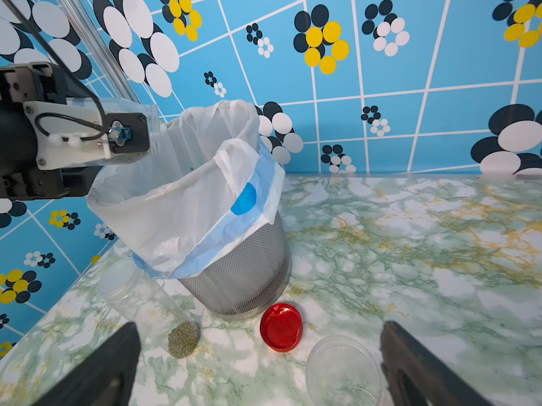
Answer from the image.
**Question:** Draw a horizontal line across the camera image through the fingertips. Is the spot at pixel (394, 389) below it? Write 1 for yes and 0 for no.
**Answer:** 1

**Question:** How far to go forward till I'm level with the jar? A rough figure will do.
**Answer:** 17 cm

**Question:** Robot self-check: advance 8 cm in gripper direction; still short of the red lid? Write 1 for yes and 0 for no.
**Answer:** 1

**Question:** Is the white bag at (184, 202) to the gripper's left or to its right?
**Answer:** left

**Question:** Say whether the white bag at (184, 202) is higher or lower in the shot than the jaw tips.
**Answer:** higher

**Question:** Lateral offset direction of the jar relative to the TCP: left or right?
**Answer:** left

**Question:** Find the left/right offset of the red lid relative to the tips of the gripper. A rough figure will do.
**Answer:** right by 4 cm

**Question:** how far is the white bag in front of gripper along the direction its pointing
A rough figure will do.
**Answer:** 16 cm

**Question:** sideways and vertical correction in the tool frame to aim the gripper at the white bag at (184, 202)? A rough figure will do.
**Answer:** left by 7 cm / down by 3 cm

